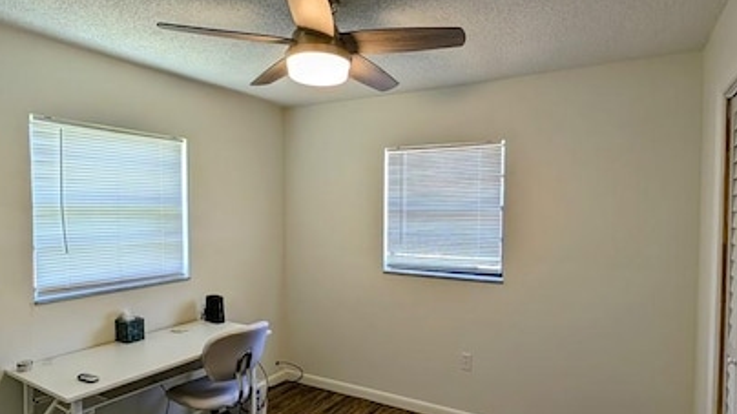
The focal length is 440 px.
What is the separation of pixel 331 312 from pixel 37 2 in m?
2.66

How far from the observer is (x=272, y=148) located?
3.73m

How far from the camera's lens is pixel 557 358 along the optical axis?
2.73 metres

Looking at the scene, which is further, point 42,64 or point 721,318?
point 42,64

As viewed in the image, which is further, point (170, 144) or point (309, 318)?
point (309, 318)

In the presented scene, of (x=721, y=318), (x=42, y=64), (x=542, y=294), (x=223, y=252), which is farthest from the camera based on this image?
(x=223, y=252)

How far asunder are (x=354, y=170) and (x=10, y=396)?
8.00ft

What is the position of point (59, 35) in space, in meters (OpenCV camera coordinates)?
(-1.55, -0.85, 2.30)

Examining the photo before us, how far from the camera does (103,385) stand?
6.53 ft

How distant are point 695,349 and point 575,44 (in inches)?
68.6

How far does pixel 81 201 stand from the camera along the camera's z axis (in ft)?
8.15

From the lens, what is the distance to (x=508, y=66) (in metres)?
2.66

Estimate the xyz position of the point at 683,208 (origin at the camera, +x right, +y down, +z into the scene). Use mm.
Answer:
(1716, 16, 2380)

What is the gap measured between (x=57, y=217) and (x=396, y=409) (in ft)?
8.32

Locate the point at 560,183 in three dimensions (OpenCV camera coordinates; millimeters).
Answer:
(1193, -140, 2724)

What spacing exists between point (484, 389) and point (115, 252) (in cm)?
251

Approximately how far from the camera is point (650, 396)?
2471mm

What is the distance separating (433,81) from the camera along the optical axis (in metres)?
2.98

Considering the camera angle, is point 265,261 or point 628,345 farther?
point 265,261

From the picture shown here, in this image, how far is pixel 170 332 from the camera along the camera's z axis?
9.27ft

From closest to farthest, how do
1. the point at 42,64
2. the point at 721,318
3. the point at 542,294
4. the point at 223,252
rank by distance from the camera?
the point at 721,318 → the point at 42,64 → the point at 542,294 → the point at 223,252

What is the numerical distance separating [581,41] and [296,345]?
10.1 feet

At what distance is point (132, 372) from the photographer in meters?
2.15
